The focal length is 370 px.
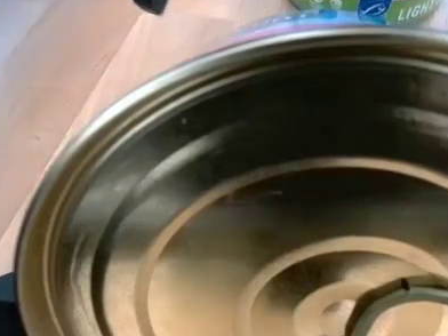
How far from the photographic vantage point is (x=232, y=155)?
64 mm

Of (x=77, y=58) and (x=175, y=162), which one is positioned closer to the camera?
(x=175, y=162)

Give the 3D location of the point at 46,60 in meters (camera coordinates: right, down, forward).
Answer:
(-0.078, -0.048, 0.172)

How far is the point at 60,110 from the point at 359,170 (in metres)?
0.131

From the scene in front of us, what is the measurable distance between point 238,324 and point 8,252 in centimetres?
8.5

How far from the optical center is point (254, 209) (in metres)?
0.067

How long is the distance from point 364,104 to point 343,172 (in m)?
0.012

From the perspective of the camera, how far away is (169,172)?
6.6 centimetres

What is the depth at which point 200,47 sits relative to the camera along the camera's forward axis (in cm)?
16.8

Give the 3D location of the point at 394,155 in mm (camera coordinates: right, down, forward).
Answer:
(30, -2, 61)

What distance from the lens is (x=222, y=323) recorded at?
0.258 ft

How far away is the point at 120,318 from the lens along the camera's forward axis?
7.7cm

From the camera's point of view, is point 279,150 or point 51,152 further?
point 51,152

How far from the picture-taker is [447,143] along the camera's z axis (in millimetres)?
59

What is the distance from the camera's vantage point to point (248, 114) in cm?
6.1

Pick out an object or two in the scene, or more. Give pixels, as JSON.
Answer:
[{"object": "gold pull-ring lid", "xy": [334, 215]}]

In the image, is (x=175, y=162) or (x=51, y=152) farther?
(x=51, y=152)

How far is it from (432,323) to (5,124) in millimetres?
160
